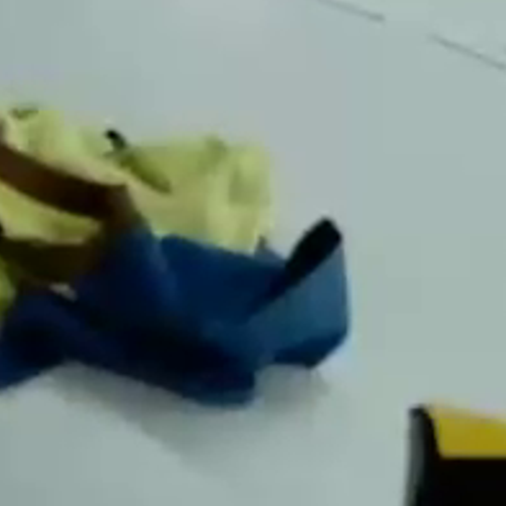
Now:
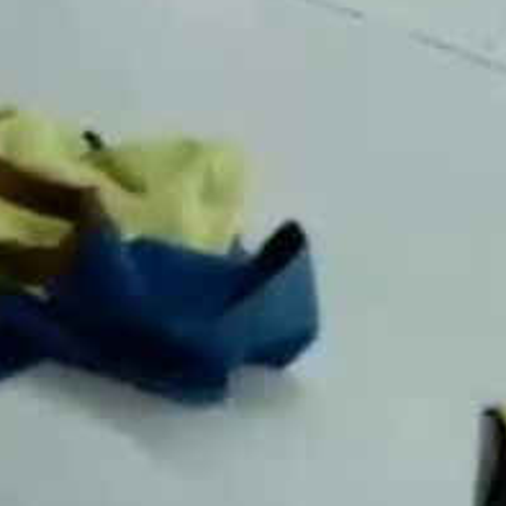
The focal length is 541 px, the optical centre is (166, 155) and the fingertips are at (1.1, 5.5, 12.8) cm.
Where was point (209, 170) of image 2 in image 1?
[236, 170]
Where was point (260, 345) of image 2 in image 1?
[290, 345]
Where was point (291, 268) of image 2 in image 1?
[325, 267]
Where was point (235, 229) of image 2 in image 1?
[261, 229]
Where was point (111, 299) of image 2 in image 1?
[143, 298]
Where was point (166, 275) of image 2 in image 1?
[197, 274]
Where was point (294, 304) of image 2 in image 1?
[325, 304]
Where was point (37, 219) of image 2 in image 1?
[63, 217]
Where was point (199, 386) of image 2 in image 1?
[226, 388]
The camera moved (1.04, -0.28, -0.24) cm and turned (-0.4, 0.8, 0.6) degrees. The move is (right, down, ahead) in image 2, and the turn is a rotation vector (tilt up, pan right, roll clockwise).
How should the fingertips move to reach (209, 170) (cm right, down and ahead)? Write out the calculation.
Same point in image 1: (236, 170)
Lens distortion: small
Corrected for the turn = (236, 170) rotated by (0.4, -0.8, -0.6) degrees = (228, 166)
Disparity in x = 228 - 209 = 19 px
Pixels from centre = 228 - 166 = 62 px
Depth = (focal length * move right - pixels from centre * move ahead) / disparity = (541 * 1.04 - 62 * (-0.24)) / 19 = (562.64 - (-14.88)) / 19 = 577.52 / 19 = 30.4 cm
Right of the camera = (x - centre x) * depth / focal length = (209 - 166) * 30.4 / 541 = 2.4 cm
Down from the camera = (y - centre y) * depth / focal length = (170 - 155) * 30.4 / 541 = 0.8 cm
Offset = (right, down, depth) - fingertips = (2.4, 0.8, 30.4) - (1.1, 5.5, 12.8) = (1.3, -4.7, 17.6) cm
Would the fingertips close on that exact spot? no
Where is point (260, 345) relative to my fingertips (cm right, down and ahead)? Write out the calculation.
Same point in image 1: (290, 345)
Lens distortion: too large to triangulate
Depth ≈ 21.8 cm
Right of the camera ≈ 4.0 cm
Down from the camera ≈ 8.1 cm
Offset = (right, down, depth) - fingertips = (4.0, 8.1, 21.8) - (1.1, 5.5, 12.8) = (2.9, 2.6, 9.0) cm
Would the fingertips close on that exact spot? no
